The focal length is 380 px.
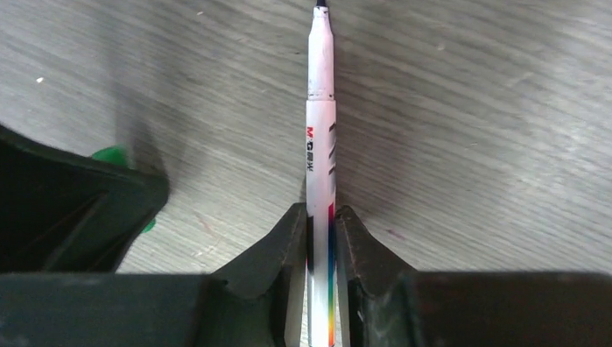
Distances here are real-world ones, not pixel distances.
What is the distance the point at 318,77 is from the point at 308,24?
0.02 m

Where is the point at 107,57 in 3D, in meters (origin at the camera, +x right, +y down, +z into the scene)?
(-0.080, -0.047, 0.156)

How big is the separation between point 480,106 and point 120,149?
5.87 inches

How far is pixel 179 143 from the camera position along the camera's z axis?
161mm

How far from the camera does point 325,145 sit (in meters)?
0.13

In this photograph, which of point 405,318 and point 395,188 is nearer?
point 405,318

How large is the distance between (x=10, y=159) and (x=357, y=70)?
0.10 meters

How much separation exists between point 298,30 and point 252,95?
3.0cm

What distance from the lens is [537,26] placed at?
0.10 m

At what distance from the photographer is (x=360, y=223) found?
11.7 centimetres

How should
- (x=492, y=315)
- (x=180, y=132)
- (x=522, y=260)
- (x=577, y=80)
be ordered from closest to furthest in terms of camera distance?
1. (x=492, y=315)
2. (x=577, y=80)
3. (x=522, y=260)
4. (x=180, y=132)

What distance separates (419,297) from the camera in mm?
34

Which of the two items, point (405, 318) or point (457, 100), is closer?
point (405, 318)

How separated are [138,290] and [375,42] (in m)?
0.11

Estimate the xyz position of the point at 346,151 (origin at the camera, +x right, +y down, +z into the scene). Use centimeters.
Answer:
(1.5, -0.8, 13.9)

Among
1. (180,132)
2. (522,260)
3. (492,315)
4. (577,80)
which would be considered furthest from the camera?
(180,132)

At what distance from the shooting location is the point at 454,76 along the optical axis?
0.385 ft

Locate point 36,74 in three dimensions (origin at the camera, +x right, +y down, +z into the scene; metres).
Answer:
(-0.118, -0.043, 0.171)

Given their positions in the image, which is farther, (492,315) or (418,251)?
(418,251)

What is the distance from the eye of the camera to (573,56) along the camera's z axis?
0.10m

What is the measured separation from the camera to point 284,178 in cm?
15.2

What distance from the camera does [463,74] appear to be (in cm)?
11.6

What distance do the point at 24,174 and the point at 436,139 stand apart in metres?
0.12
